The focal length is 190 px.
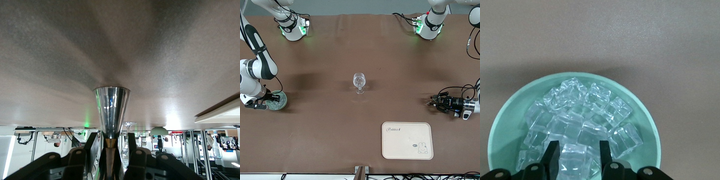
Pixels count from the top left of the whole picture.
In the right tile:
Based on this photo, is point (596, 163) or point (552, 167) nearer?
point (552, 167)

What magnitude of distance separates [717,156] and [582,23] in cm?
19.9

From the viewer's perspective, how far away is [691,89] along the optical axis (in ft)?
0.647

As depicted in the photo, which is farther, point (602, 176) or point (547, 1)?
point (547, 1)

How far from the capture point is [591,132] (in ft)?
0.571

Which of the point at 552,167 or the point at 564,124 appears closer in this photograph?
the point at 552,167

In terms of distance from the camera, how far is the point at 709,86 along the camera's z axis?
7.76 inches

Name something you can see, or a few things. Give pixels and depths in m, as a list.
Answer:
- ice (576, 130): 0.173 m
- green bowl (507, 126): 0.156 m

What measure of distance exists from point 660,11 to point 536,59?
12.9 cm

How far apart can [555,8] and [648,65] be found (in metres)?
0.106

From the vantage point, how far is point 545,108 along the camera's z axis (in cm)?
17.1

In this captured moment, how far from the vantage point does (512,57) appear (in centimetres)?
18.5

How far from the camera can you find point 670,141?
0.207m

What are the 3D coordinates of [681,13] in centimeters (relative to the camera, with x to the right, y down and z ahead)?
(7.8, -7.4, 18.3)

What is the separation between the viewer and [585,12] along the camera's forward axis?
0.179 metres

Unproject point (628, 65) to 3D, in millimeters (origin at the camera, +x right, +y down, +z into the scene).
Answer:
(28, -24, 190)

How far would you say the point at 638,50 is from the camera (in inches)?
7.40

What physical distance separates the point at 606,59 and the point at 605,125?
0.208 ft
